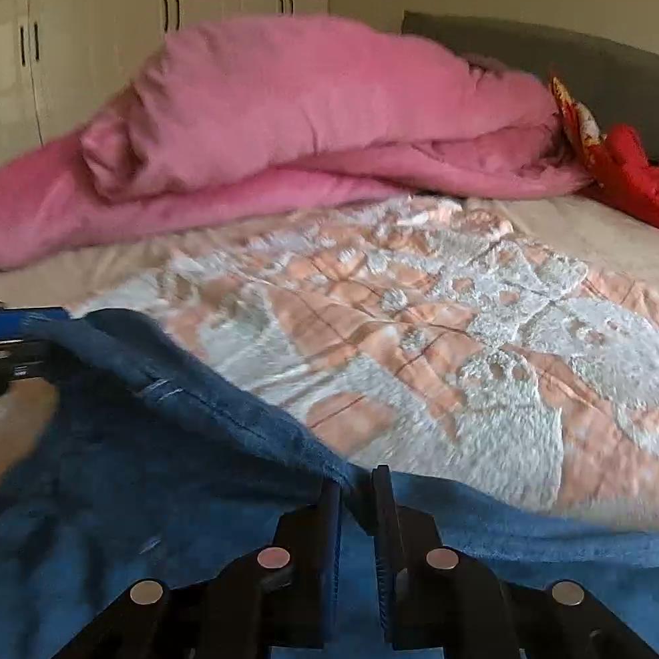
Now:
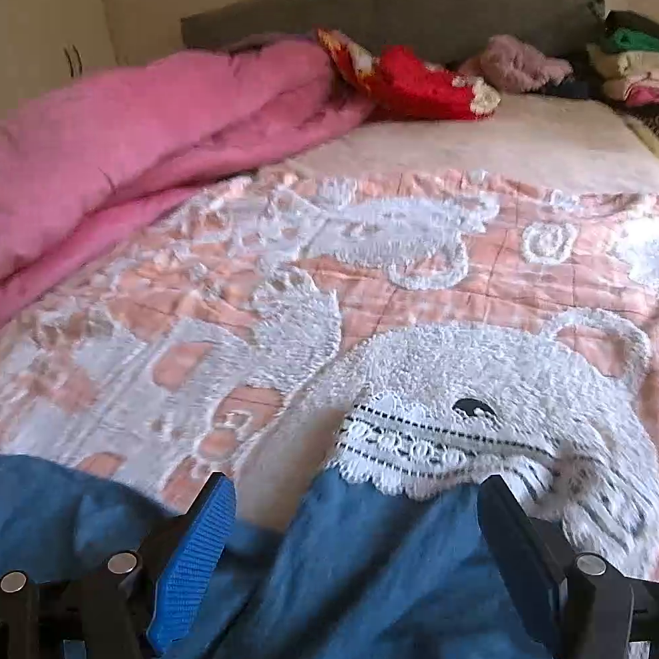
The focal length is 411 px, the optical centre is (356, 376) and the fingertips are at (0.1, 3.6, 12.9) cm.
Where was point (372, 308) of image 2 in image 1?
[597, 454]
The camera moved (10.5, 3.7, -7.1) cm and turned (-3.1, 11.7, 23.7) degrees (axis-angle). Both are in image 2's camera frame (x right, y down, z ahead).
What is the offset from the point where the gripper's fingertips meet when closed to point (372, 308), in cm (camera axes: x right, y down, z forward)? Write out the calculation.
Match in image 1: (597, 454)
Lens distortion: too large to triangulate
Depth by eye ≈ 34.2 cm
Right of the camera ≈ 1.4 cm
Down from the camera ≈ -5.8 cm
From the fingertips = (right, down, depth) − fingertips = (1.4, -5.8, 34.2) − (0.1, 3.6, 12.9) = (1.3, -9.4, 21.3) cm
Between the fingers? no
